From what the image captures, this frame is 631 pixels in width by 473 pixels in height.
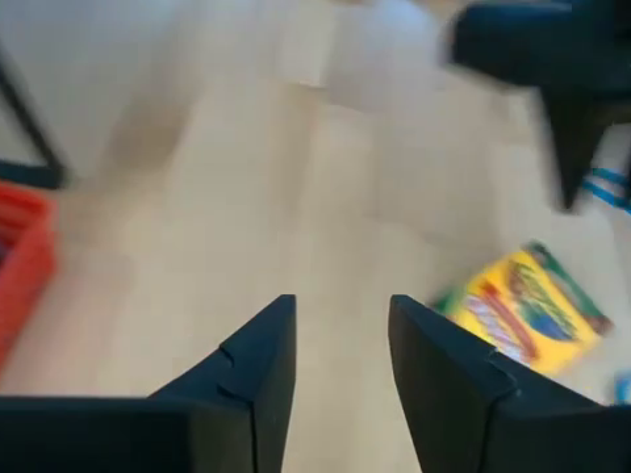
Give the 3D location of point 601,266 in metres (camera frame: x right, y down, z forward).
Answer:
(0.205, 0.021, 0.309)

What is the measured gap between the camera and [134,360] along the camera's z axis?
231 millimetres

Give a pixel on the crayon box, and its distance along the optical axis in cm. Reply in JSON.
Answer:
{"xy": [529, 308], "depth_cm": 27.5}

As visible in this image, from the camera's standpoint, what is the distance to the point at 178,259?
0.262 m

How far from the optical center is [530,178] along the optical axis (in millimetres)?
337

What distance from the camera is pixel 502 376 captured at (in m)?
0.066

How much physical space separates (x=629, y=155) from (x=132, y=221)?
0.294 meters

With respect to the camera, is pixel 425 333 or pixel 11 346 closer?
pixel 425 333

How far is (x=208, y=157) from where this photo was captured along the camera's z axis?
0.984ft

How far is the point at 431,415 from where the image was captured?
0.079 m

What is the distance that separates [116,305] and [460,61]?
22.2 cm

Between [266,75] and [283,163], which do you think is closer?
[283,163]

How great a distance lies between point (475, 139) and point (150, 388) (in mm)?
296

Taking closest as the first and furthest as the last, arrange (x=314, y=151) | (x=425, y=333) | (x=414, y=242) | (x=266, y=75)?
(x=425, y=333), (x=414, y=242), (x=314, y=151), (x=266, y=75)

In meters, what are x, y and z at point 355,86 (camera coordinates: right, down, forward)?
(0.033, -0.124, 0.354)

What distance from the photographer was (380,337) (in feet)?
0.851

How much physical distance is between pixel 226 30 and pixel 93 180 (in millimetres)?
177

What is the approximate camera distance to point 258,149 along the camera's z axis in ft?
1.016
